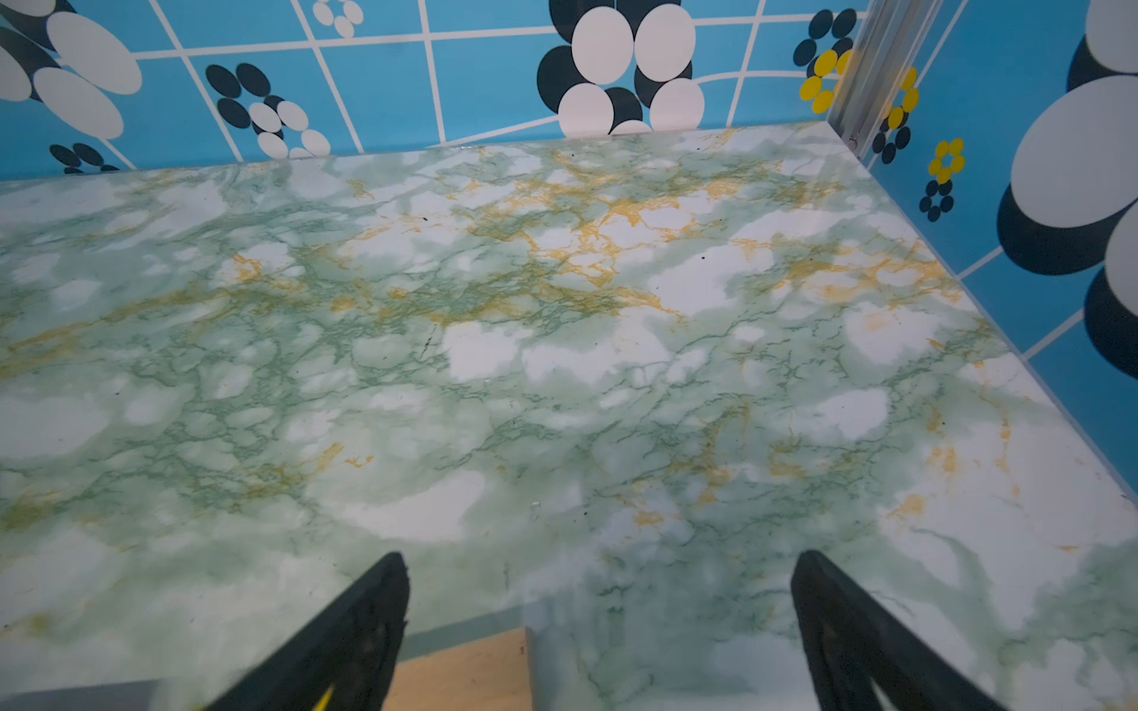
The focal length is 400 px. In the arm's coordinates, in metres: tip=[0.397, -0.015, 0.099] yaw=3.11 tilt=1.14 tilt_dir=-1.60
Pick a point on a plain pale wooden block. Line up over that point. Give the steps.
Plain pale wooden block: at (472, 677)
Going straight down, the gripper lands at: (593, 621)
Offset right in the picture ≈ -0.043 m
Offset up in the picture ≈ -0.018 m
Picture right, in the arm's axes = (cos(yaw), sin(yaw)) = (cos(3.11), sin(3.11)) = (-1.000, 0.032)
Picture up, in the arm's axes = (-sin(yaw), cos(yaw)) = (-0.032, -1.000)
Move = offset right × picture right + offset up × picture up = -0.043 × (-1.000, 0.032) + (-0.018) × (-0.032, -1.000) = (0.044, 0.017) m
Target = tip + move = (0.397, -0.015) + (0.044, 0.017) = (0.441, 0.002) m
Distance to move = √(0.044² + 0.017²) = 0.047 m
Lined up already (within 0.02 m)? 0.047 ≥ 0.02, so no
